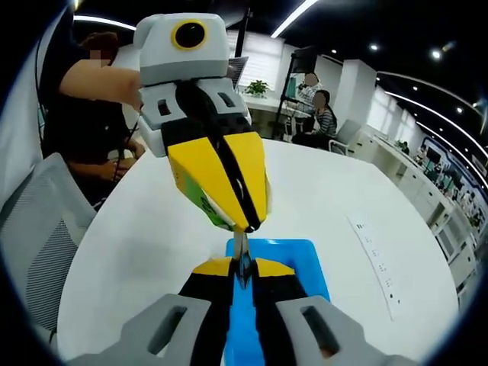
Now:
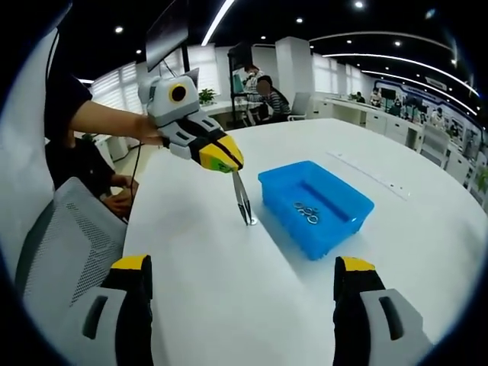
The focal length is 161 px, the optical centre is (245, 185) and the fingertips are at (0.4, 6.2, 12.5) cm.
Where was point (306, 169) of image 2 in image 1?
[301, 254]
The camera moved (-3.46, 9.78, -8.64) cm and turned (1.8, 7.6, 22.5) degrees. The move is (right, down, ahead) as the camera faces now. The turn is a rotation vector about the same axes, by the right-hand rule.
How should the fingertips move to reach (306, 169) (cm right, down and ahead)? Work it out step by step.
Match in image 1: (301, 254)
Lens distortion: significant, but it mostly cancels in the depth
Corrected for the turn = (301, 254) rotated by (-1.8, -7.6, -22.5) degrees = (301, 235)
Shift in y = 235 - 169 = 66 px
Pixels from centre = 235 - 185 = 50 px
Depth = (focal length · move down - pixels from centre · move ahead) / shift = (161 · 9.78 - 50 · (-8.64)) / 66 = (1574.58 - (-432)) / 66 = 2006.58 / 66 = 30.4 cm
Right of the camera ≈ 12.3 cm
Down from the camera ≈ -3.2 cm
From the fingertips = (right, down, depth) - fingertips = (12.3, -3.2, 30.4) - (0.4, 6.2, 12.5) = (11.9, -9.4, 17.9) cm
Would closing now pinch that exact spot? no
